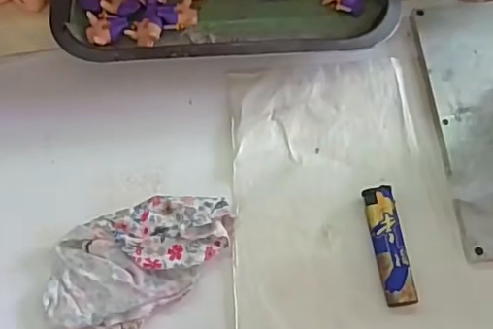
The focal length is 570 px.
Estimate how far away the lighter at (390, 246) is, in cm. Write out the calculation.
Edges: (375, 187), (404, 307)
True size: about 8.4 cm
Apparent size = sqrt((404 - 375)^2 + (307 - 187)^2) = 123 px
Distance from the camera = focal length * true size / apparent size = 570 * 8.4 / 123 = 38.9 cm
